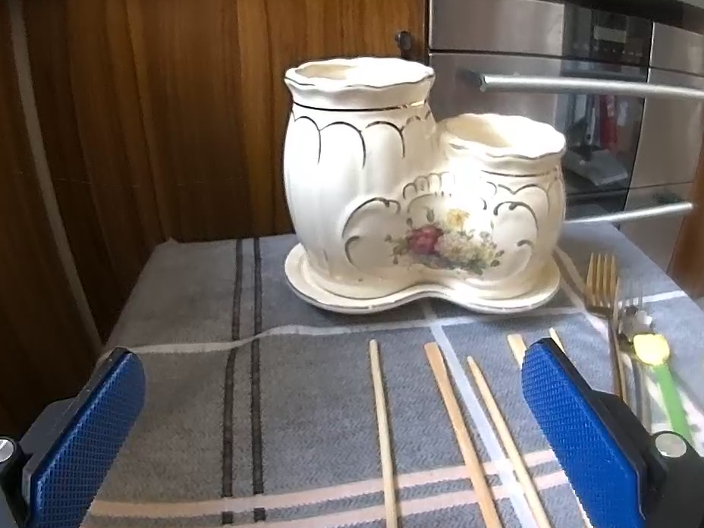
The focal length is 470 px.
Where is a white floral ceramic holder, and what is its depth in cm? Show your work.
Location: (407, 205)
Opposite edges: (285, 185), (564, 185)
Size in pixels = 564 - 285 = 279 px
Real size ≈ 16.4 cm
Distance = focal length · real size / size in pixels = 470 · 16.4 / 279 = 27.6 cm
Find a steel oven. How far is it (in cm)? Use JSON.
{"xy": [627, 86], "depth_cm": 55.0}
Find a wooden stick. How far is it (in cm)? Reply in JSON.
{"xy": [437, 363], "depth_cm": 26.1}
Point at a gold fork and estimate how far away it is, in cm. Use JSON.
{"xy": [601, 270], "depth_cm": 31.6}
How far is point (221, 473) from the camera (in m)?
0.194
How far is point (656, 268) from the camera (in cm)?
33.2
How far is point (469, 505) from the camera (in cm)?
17.5
